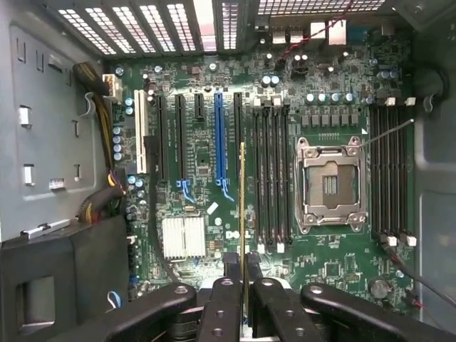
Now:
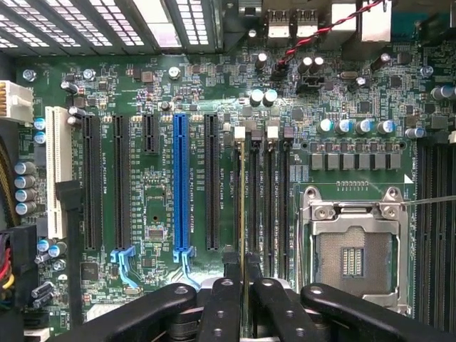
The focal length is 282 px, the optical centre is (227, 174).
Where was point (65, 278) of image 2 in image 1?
[144, 202]
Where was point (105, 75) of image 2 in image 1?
[168, 70]
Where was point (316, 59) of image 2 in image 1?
[303, 56]
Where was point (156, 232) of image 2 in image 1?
[203, 170]
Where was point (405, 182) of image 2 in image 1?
[362, 133]
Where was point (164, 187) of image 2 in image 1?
[208, 140]
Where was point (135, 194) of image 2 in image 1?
[189, 145]
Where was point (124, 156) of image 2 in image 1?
[183, 121]
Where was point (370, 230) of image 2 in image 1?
[340, 163]
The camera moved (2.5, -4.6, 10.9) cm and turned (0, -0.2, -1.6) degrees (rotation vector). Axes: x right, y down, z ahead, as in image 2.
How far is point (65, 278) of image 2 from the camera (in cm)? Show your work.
Same point in image 1: (144, 202)
Lens distortion: small
Without the rotation = (144, 202) rotated by (0, 0.2, 1.6) degrees = (144, 200)
Shift in x = 144 - 65 = 79 px
Pixels from centre = 144 - 227 = -83 px
Depth = (focal length * move right - pixels from centre * move ahead) / shift = (282 * 2.5 - (-83) * 10.9) / 79 = (705 - (-904.7)) / 79 = 1609.7 / 79 = 20.4 cm
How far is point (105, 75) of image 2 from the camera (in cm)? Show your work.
Same point in image 1: (168, 70)
Lens distortion: small
Without the rotation = (168, 70) rotated by (0, 0.2, 1.6) degrees = (172, 68)
Shift in x = 172 - 105 = 67 px
Pixels from centre = 172 - 227 = -55 px
Depth = (focal length * move right - pixels from centre * move ahead) / shift = (282 * 2.5 - (-55) * 10.9) / 67 = (705 - (-599.5)) / 67 = 1304.5 / 67 = 19.5 cm
